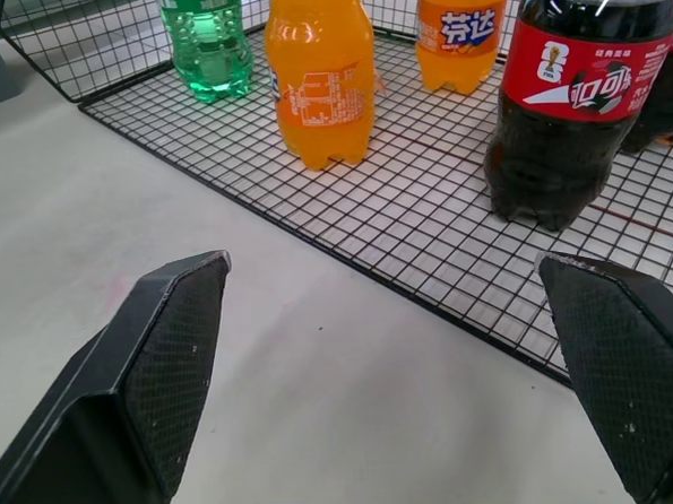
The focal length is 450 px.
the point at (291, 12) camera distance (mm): 222
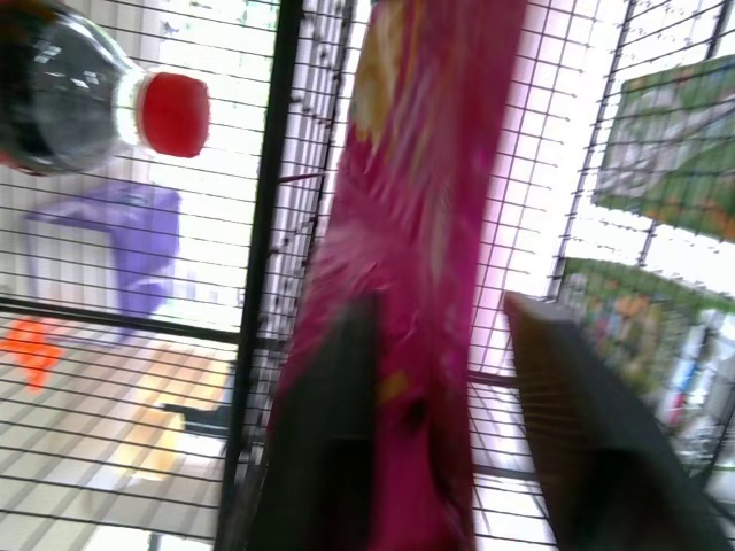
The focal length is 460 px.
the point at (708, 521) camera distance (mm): 60
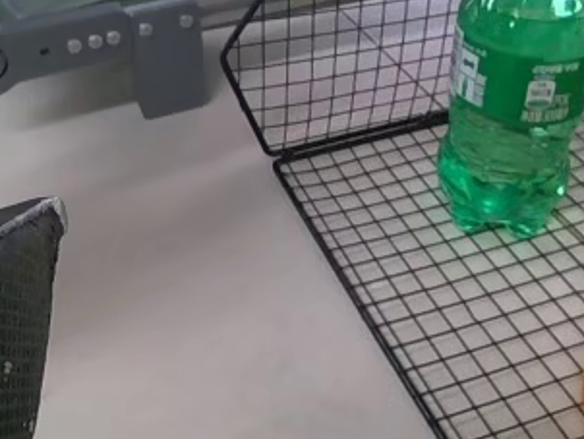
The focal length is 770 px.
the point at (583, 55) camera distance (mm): 301
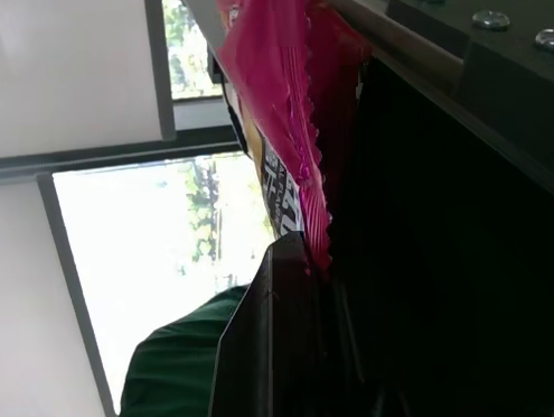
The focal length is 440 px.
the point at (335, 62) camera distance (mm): 83
